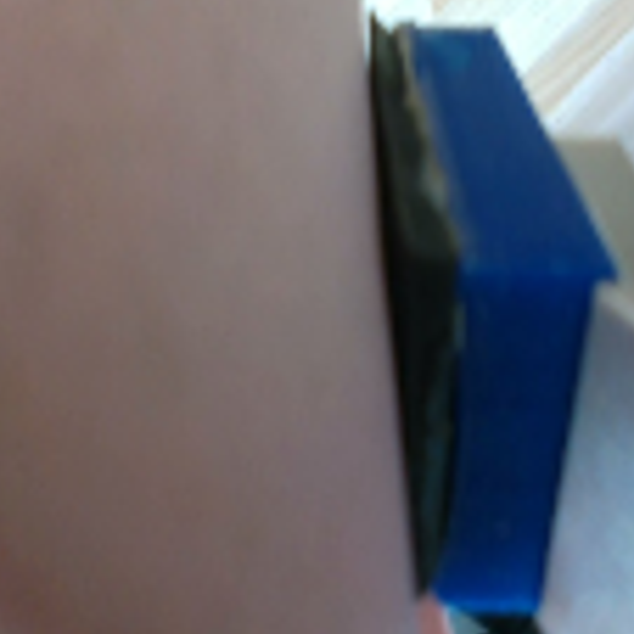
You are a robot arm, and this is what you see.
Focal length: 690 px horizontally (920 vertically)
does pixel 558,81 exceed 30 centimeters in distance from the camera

yes

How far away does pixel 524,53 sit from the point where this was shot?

It's 49.2 centimeters away.

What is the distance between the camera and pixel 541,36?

Roughly 48.9 centimeters from the viewpoint.

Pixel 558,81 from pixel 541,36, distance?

That's roughly 3.1 centimeters.

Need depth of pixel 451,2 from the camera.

Looks like 46.8 centimeters.

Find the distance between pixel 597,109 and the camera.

The camera is 51.9 centimeters from pixel 597,109.

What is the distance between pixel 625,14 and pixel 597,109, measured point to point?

Approximately 5.3 centimeters.

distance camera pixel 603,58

Its depth is about 50.4 centimeters.

